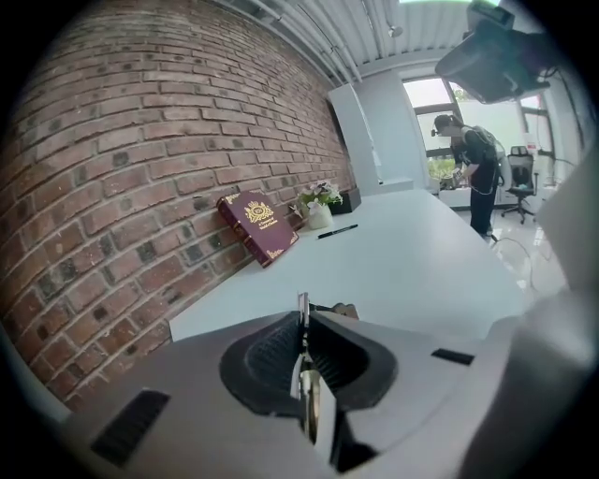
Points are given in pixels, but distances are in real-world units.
[request] Quick check: how far is the spot at pixel x=372, y=122 from the spot at pixel x=287, y=209?
[reply] ~101.9 inches
[request] What's the depth of the spot at pixel x=203, y=319 in this frame?
[reply] Maybe 9.1 inches.
[request] closer to camera: the spot at pixel x=407, y=152 or the spot at pixel x=363, y=116?
[reply] The spot at pixel x=363, y=116 is closest.
[request] So how far away from us is the spot at pixel x=222, y=242 in this picture?
[reply] Somewhere near 14.9 inches.
[request] Say which is more distant from the camera: the spot at pixel x=343, y=156 or the spot at pixel x=287, y=209.
[reply] The spot at pixel x=343, y=156 is the more distant one.
[request] How far back from the lens is the spot at pixel x=372, y=122?
[reply] 73.1 inches from the camera.
